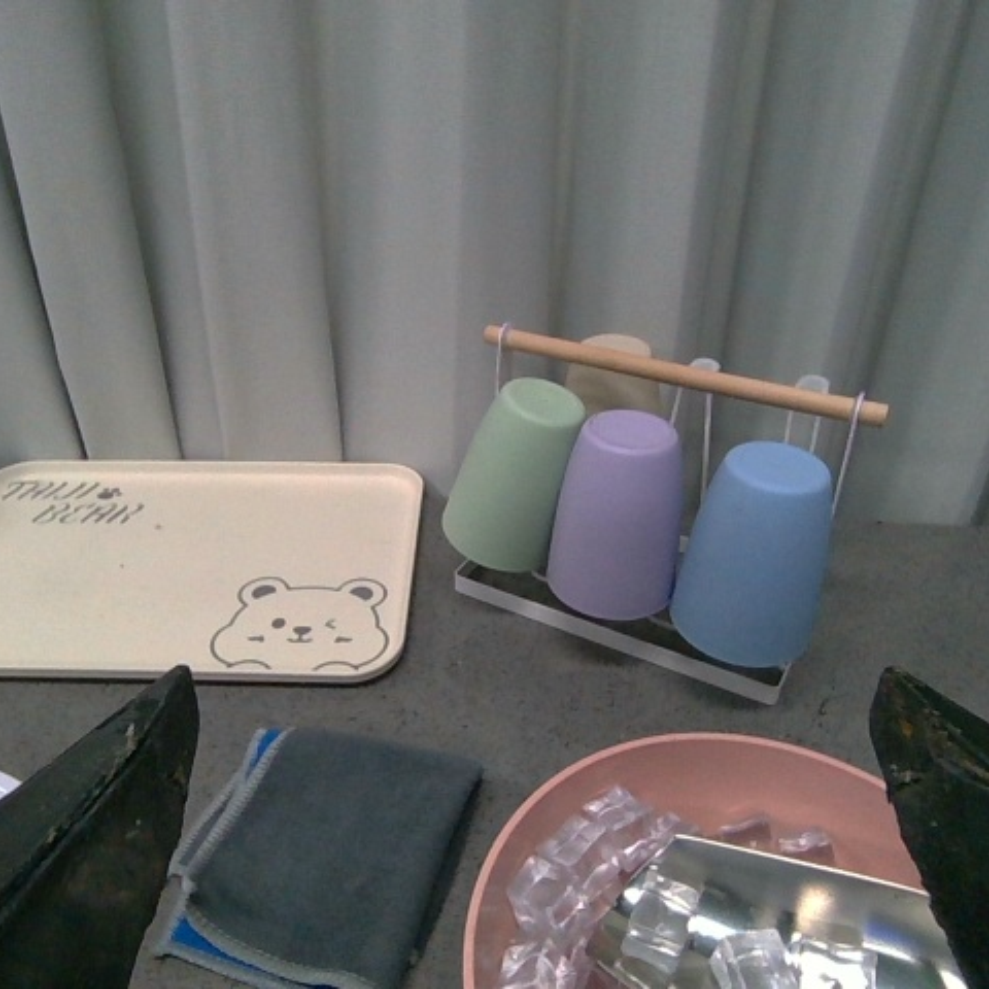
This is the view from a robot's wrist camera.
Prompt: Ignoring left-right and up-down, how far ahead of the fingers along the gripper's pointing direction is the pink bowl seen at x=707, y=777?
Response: about 161 millimetres

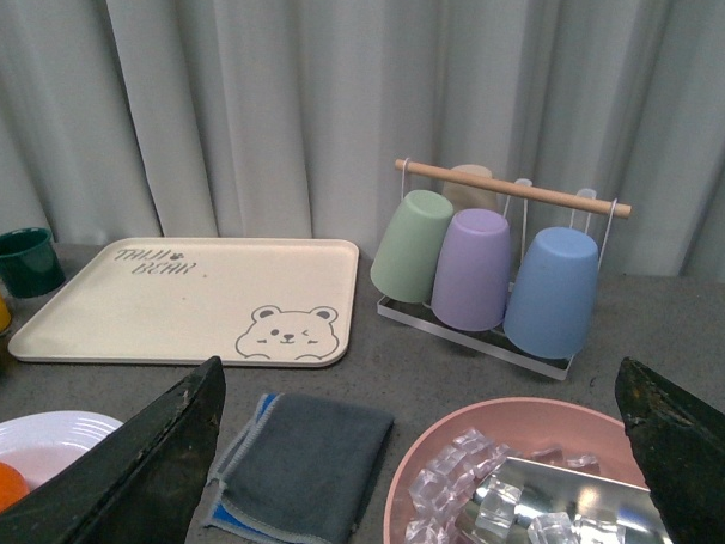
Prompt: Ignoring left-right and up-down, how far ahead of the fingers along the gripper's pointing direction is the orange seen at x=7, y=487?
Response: about 139 millimetres

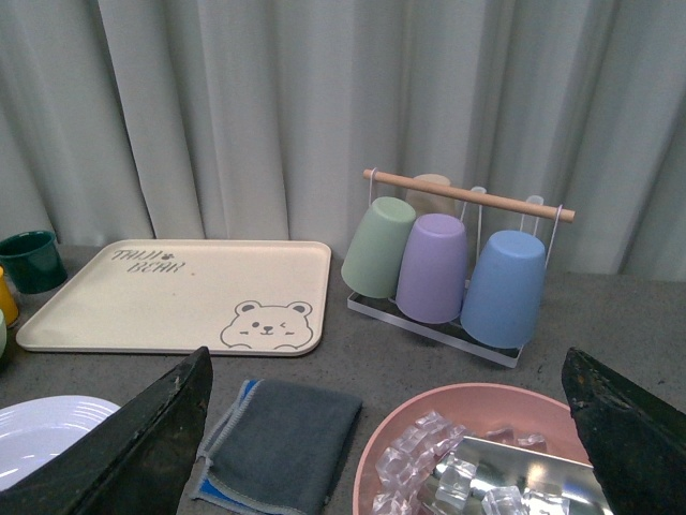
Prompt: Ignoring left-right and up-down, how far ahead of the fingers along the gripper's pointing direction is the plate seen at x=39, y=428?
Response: about 188 millimetres

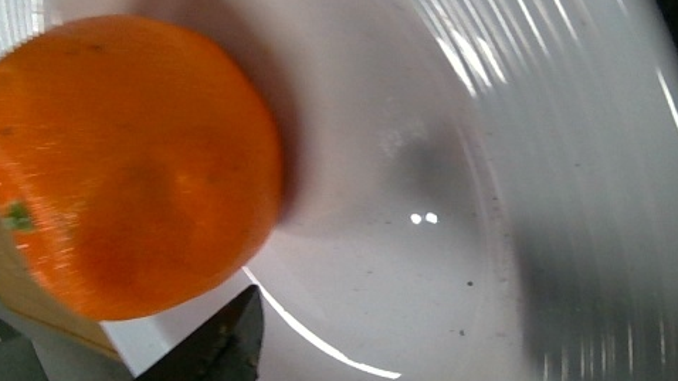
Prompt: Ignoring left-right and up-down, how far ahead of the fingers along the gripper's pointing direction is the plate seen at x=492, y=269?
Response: about 14 millimetres

